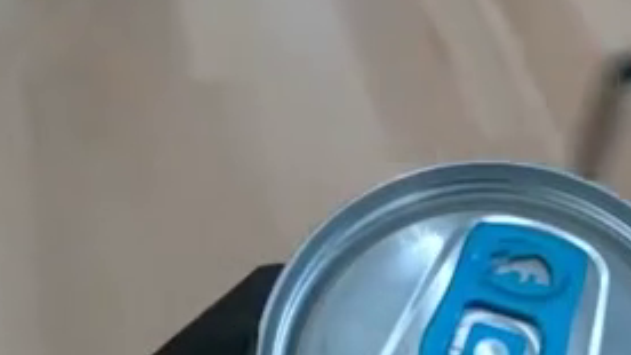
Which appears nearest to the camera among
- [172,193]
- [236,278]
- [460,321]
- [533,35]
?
[460,321]

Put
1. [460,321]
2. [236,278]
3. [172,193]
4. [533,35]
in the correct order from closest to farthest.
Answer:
[460,321] → [236,278] → [172,193] → [533,35]

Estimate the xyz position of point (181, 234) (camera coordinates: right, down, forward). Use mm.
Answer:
(-67, 29, 388)

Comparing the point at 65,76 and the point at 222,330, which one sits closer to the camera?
the point at 222,330

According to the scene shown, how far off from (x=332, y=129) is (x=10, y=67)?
0.200 m

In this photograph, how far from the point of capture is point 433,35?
443 millimetres

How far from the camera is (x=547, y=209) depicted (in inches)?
3.46

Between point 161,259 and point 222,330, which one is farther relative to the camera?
point 161,259

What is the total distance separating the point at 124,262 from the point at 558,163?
0.230 meters

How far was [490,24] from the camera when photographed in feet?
1.453

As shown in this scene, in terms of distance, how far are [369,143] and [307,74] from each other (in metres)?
0.061

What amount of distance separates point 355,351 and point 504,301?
0.017 metres

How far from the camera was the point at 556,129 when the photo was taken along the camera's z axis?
1.303 feet

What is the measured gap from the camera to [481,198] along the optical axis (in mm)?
90

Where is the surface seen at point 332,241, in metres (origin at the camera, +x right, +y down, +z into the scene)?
(0.002, 0.008, 0.090)

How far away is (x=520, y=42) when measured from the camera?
1.420ft

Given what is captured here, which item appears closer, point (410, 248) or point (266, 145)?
point (410, 248)

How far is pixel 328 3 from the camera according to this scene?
0.465 metres

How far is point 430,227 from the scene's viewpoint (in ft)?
0.292

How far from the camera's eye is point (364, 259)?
0.088 meters

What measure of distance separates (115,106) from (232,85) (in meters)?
0.067

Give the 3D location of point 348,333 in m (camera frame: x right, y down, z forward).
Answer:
(0.004, 0.017, 0.083)
